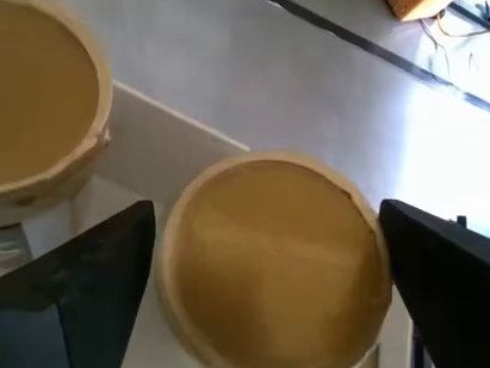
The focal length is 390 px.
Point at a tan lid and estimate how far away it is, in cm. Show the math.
Pixel: (275, 281)
Opposite edges: (160, 262), (386, 262)
Size in pixels = 386 − 160 = 226 px
True size ≈ 6.0 cm
Distance from the camera = focal length × true size / size in pixels = 390 × 6.0 / 226 = 10.4 cm
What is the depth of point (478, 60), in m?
2.099
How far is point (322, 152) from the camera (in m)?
1.402
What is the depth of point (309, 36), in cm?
161.6
